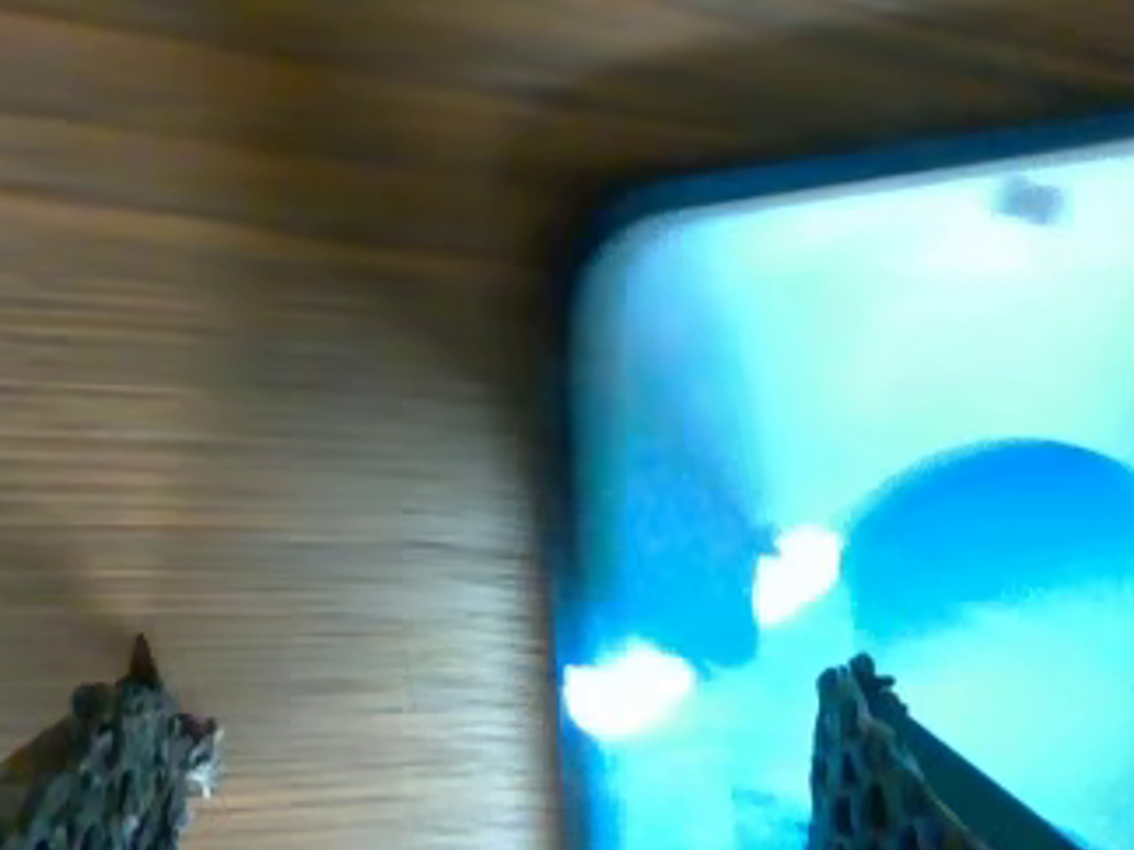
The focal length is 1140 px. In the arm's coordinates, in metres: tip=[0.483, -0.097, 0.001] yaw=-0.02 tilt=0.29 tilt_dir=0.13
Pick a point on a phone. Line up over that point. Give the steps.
Phone: at (960, 358)
Spot straight below the gripper: (465, 636)
Error right in the picture ≈ 0.041 m
Error up in the picture ≈ 0.030 m
Picture right, in the arm's axes = (cos(yaw), sin(yaw)) = (cos(-0.02), sin(-0.02)) = (1.000, -0.020)
Picture up, in the arm's axes = (-sin(yaw), cos(yaw)) = (0.020, 1.000)
Move = error right × picture right + error up × picture up = 0.041 × (1.000, -0.020) + 0.030 × (0.020, 1.000) = (0.042, 0.029) m
Goal = tip + move = (0.483, -0.097) + (0.042, 0.029) = (0.525, -0.068) m
Length of the move = √(0.042² + 0.029²) = 0.051 m
Already lined up (within 0.02 m)? 0.051 ≥ 0.02, so no
